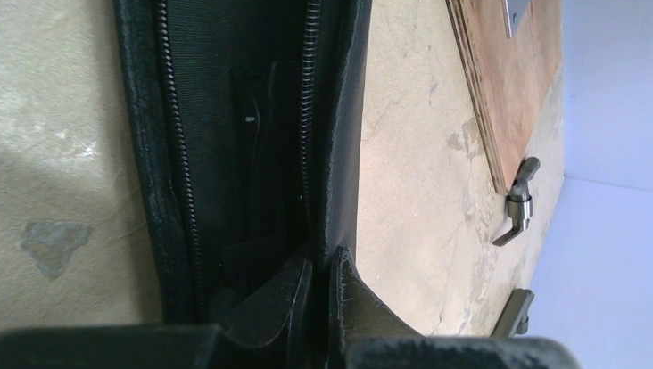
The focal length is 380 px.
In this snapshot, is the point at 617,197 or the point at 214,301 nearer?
the point at 214,301

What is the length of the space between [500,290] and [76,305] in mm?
554

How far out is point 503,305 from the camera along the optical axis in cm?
58.1

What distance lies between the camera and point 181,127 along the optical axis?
12.9 cm

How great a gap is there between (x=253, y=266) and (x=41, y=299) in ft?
0.230

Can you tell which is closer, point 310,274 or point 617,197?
point 310,274

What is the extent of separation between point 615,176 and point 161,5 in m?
0.912

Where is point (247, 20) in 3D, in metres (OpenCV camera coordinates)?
(-0.028, -0.059, 0.141)

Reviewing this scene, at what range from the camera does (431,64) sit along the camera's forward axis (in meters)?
0.257

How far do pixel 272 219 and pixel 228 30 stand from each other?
2.96 inches

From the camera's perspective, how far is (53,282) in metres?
0.113

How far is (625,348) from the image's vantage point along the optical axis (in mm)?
632

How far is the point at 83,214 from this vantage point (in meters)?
0.116

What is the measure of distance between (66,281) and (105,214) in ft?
0.072

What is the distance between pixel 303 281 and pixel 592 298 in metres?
0.807

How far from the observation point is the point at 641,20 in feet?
1.596

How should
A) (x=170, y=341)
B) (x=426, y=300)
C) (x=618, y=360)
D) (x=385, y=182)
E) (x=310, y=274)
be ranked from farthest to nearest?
(x=618, y=360) → (x=426, y=300) → (x=385, y=182) → (x=310, y=274) → (x=170, y=341)

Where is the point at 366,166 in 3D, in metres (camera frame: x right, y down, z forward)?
(0.023, -0.011, 0.222)

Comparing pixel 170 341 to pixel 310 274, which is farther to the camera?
pixel 310 274

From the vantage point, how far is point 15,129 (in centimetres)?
10.0

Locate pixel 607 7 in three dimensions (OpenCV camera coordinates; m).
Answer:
(0.379, -0.238, 0.495)

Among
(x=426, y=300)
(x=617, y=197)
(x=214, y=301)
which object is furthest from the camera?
(x=617, y=197)

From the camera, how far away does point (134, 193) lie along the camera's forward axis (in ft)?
0.411
